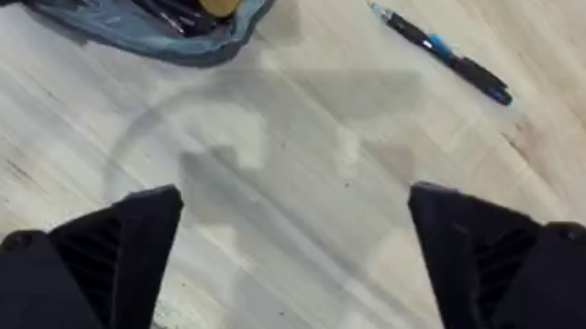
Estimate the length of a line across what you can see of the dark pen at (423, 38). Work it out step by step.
True size ≈ 14.2 cm
Endpoints: (374, 3), (512, 100)
Apparent size = √((512 - 374)² + (100 - 3)²) = 169 px
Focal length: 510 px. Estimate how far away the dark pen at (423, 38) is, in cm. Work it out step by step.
Distance from the camera = focal length × true size / apparent size = 510 × 14.2 / 169 = 42.9 cm
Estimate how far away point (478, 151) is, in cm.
43.8
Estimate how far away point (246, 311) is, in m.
0.44
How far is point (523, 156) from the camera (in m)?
0.44
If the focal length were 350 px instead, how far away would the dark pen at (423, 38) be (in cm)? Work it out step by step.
Distance from the camera = focal length × true size / apparent size = 350 × 14.2 / 169 = 29.4 cm
